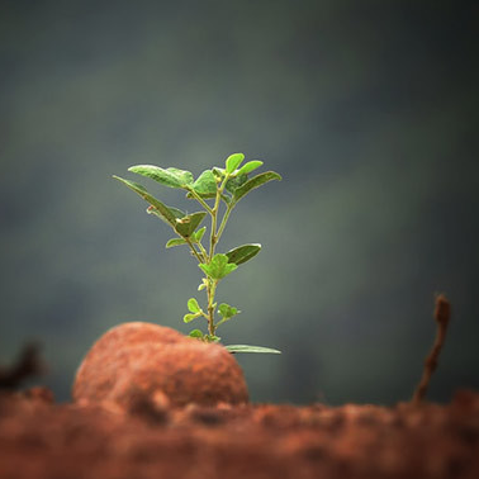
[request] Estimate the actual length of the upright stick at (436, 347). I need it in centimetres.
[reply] 3.9 cm
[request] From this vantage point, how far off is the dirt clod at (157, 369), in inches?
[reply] 9.5 in
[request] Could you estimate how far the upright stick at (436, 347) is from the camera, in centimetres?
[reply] 23.6 cm
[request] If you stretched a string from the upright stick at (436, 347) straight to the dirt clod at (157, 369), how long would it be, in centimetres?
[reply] 10.2 cm
